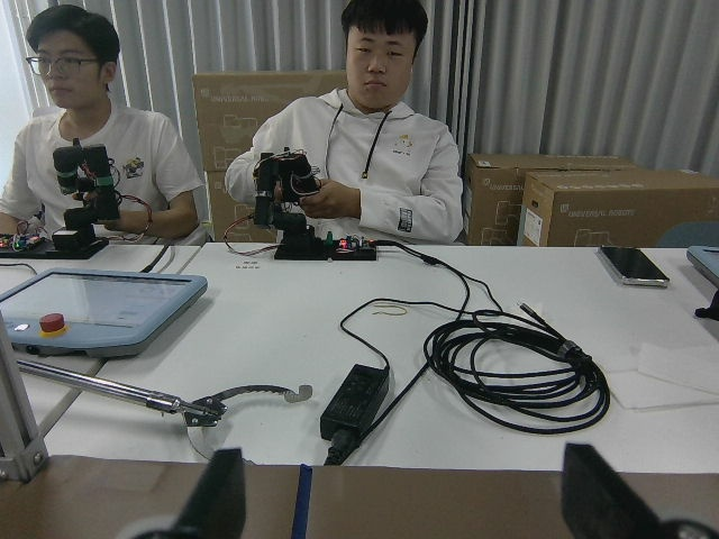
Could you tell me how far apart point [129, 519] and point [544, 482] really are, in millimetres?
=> Around 312 millimetres.
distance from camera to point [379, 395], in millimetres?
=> I'd estimate 592 millimetres.
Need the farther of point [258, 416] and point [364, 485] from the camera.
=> Point [258, 416].
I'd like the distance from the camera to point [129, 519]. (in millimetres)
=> Approximately 373 millimetres.
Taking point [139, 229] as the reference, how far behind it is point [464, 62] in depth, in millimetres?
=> My estimate is 1680 millimetres.
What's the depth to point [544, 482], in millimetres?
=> Somewhere near 406 millimetres.
